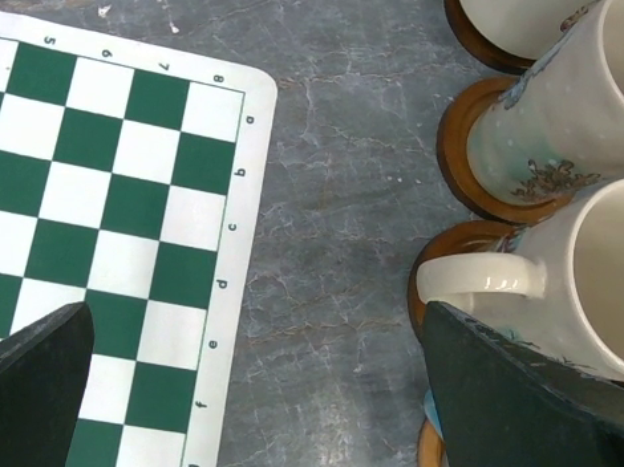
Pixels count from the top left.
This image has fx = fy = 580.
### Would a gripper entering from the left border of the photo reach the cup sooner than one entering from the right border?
no

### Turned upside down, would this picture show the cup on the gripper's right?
no

